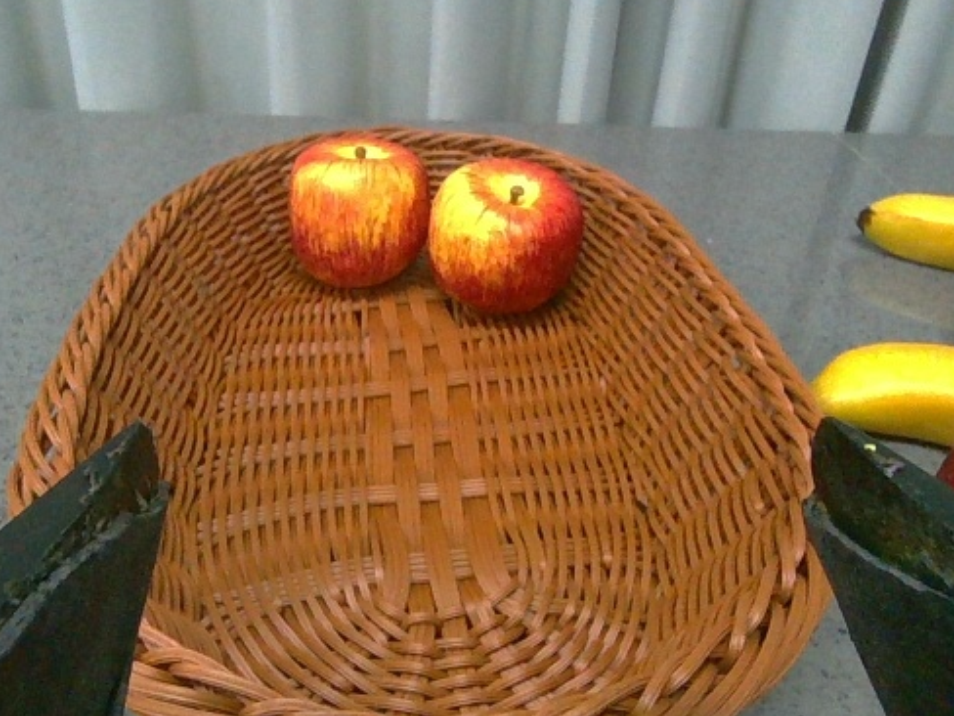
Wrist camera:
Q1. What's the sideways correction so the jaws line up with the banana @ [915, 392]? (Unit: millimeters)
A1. Roughly 198 mm to the right for the banana @ [915, 392].

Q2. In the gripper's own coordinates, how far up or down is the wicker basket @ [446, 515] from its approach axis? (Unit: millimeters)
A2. In the gripper frame, the vertical correction needed to align with the wicker basket @ [446, 515] is 140 mm down.

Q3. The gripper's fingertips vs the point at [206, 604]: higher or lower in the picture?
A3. The gripper's fingertips are higher in the picture.

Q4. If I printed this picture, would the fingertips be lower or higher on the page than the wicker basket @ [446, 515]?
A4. The fingertips are higher in the picture.

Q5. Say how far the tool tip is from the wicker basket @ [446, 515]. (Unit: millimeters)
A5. roughly 180 mm

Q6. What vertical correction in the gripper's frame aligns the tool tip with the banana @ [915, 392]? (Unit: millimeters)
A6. The up/down move of the end effector in its own frame that lines it up with the banana @ [915, 392] is 129 mm down.

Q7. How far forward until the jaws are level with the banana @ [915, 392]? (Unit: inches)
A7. Close to 6.5 in.

